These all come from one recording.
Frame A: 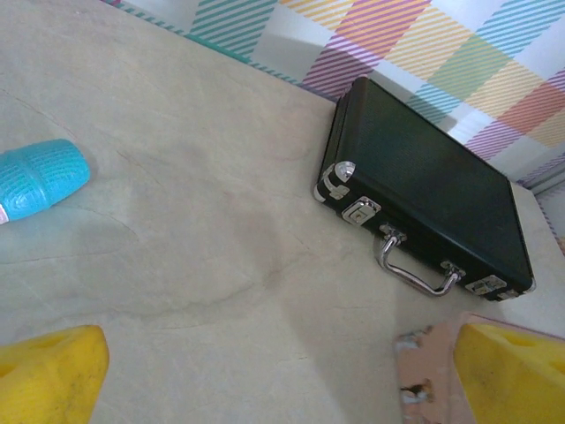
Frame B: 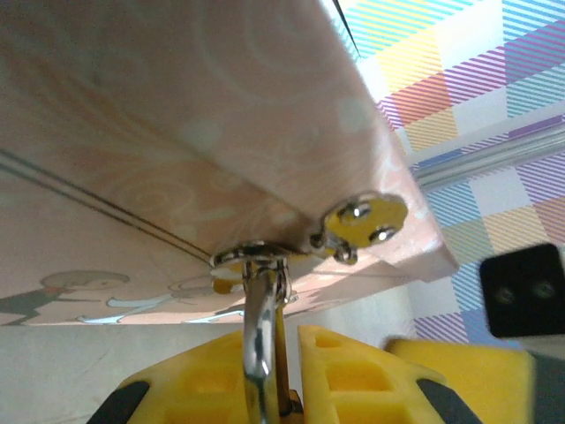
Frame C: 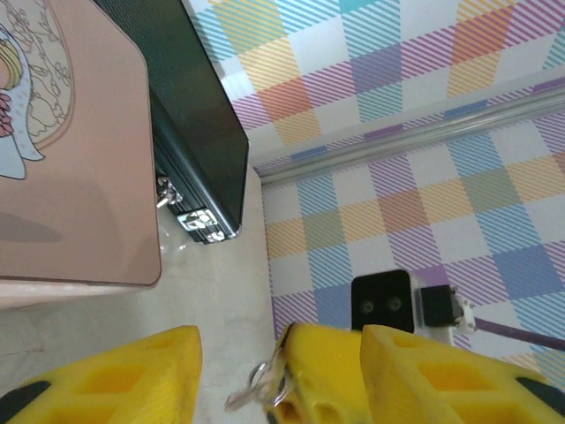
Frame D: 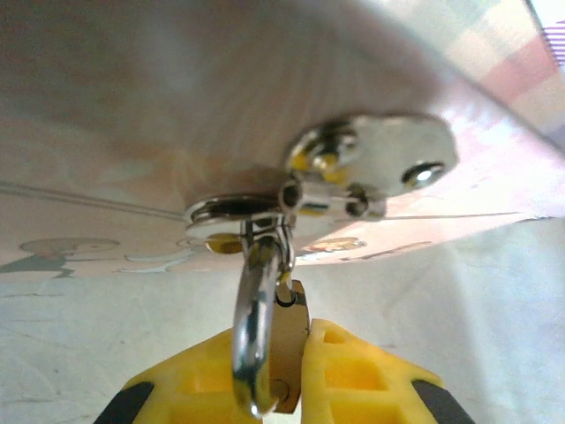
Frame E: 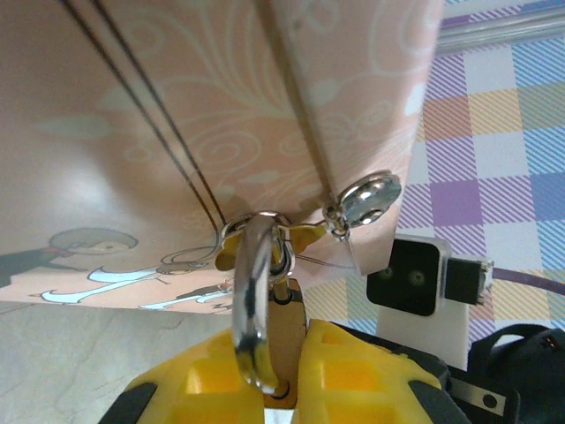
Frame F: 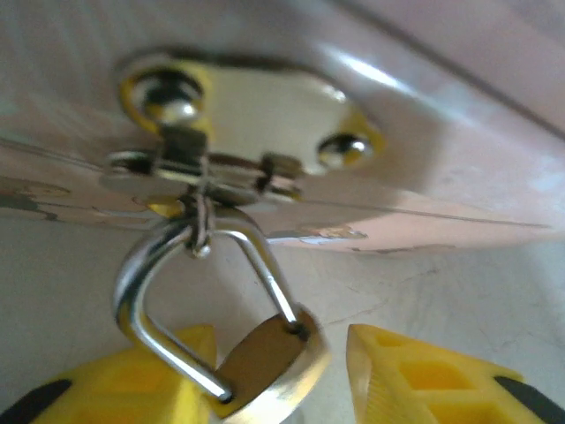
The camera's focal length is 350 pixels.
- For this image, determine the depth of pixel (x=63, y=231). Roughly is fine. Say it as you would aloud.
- eight centimetres
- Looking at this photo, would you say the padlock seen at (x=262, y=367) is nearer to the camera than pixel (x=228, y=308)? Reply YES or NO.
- YES
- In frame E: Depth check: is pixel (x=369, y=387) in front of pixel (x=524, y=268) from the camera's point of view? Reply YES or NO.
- YES
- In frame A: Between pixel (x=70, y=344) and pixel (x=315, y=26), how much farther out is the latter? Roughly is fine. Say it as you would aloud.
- thirty-eight centimetres
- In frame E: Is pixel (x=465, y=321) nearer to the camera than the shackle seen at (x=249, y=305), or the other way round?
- the shackle seen at (x=249, y=305)
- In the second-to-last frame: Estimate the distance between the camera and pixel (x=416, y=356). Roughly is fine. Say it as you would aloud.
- seventeen centimetres
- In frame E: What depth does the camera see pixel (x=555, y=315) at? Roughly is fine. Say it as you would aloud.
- sixty-one centimetres
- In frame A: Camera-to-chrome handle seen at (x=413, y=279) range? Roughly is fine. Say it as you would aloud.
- forty centimetres
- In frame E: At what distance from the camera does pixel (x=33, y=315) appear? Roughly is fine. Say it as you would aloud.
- thirteen centimetres
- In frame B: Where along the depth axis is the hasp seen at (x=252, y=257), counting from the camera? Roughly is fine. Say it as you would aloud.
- seven centimetres
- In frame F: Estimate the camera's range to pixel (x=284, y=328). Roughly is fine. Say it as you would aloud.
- eight centimetres
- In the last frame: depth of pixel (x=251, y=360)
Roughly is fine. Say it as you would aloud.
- seven centimetres
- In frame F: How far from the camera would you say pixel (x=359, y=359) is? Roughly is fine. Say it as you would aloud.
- eight centimetres
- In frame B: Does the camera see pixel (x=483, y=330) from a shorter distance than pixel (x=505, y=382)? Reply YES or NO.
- NO
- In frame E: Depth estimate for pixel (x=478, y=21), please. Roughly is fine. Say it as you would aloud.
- sixty-seven centimetres
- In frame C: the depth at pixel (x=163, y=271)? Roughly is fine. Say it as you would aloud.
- thirty-six centimetres
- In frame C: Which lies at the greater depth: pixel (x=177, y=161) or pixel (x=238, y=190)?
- pixel (x=238, y=190)
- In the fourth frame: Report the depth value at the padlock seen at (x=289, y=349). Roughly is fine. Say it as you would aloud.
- eight centimetres
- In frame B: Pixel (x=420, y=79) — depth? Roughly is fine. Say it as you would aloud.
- fifty-seven centimetres
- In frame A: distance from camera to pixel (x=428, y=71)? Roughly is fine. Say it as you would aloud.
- fifty-two centimetres
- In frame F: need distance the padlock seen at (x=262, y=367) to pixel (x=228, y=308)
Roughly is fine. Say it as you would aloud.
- three centimetres
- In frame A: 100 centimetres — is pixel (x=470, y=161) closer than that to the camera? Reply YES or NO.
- YES
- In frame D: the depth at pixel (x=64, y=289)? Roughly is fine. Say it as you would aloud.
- ten centimetres
